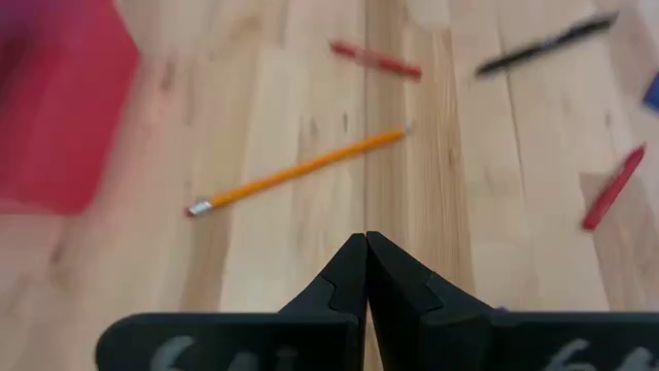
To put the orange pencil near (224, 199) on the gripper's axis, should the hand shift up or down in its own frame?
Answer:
down
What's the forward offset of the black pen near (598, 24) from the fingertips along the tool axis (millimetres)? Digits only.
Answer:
240
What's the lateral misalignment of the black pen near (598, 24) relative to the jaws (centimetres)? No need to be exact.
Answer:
23 to the right
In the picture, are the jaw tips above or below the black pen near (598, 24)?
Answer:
below
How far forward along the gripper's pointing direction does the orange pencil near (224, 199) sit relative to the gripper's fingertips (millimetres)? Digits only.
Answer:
137
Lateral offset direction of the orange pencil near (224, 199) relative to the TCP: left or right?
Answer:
left
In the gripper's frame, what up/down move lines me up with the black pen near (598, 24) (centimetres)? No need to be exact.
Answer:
9 up
